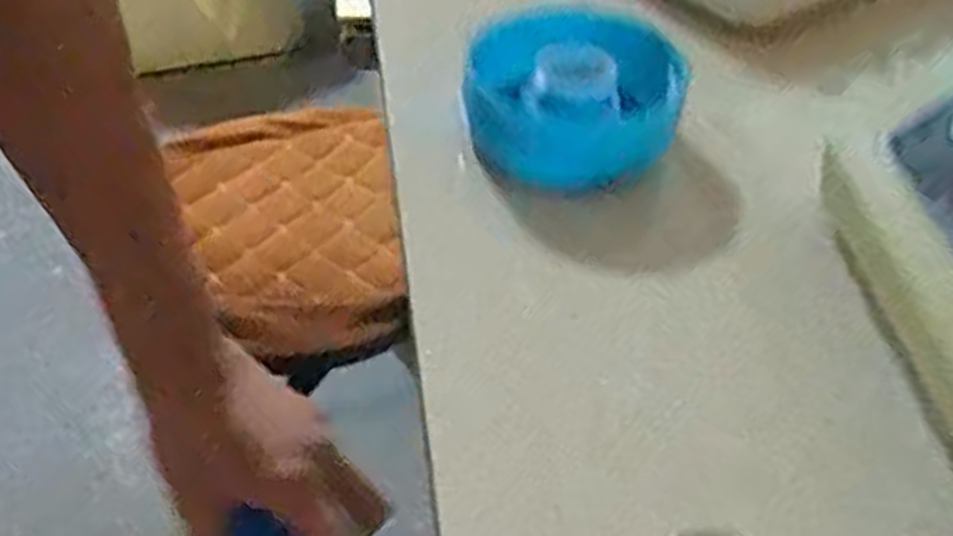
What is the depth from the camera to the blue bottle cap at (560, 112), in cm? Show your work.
Edges: (461, 93), (687, 93)
Actual size across the line of sight: about 6.1 cm
Apparent size = 687 - 461 = 226 px
Focal length: about 970 px
Depth = focal length * actual size / apparent size = 970 * 6.1 / 226 = 26.2 cm
